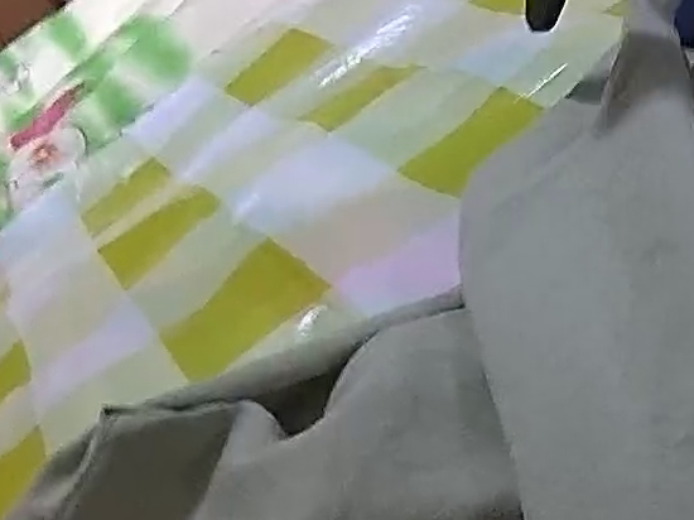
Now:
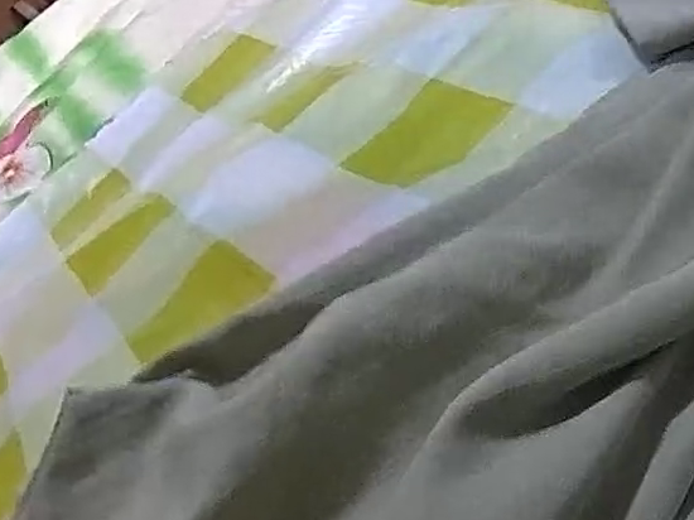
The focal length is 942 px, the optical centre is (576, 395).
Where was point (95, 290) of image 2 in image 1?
[129, 284]
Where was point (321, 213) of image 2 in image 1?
[378, 221]
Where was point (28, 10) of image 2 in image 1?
out of view
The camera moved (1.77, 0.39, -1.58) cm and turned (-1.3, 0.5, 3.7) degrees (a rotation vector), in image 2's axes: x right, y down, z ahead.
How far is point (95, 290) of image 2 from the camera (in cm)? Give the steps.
In image 1: (129, 284)
Lens distortion: too large to triangulate
Depth ≈ 36.8 cm
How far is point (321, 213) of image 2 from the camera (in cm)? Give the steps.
In image 1: (378, 221)
Lens distortion: too large to triangulate
Depth ≈ 32.5 cm
